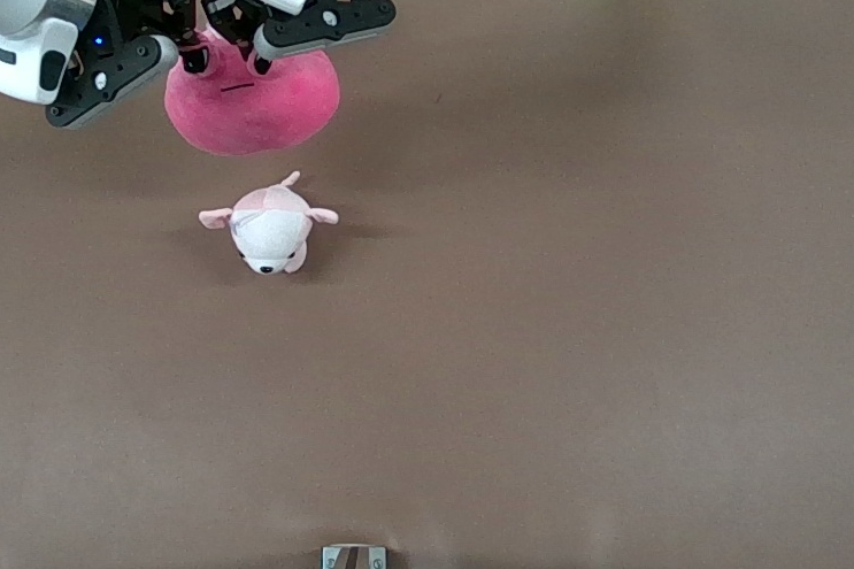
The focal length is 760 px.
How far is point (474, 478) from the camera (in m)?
1.00
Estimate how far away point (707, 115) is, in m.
1.18
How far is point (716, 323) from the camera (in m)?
1.06
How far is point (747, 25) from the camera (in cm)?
123.5
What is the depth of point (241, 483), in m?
1.00
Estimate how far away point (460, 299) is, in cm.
108.0
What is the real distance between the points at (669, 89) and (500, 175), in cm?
31.1
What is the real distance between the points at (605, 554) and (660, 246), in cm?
42.7
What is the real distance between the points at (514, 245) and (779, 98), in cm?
49.4
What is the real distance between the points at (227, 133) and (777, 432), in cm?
82.4
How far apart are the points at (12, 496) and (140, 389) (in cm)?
20.9
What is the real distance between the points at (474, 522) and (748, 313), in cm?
48.6
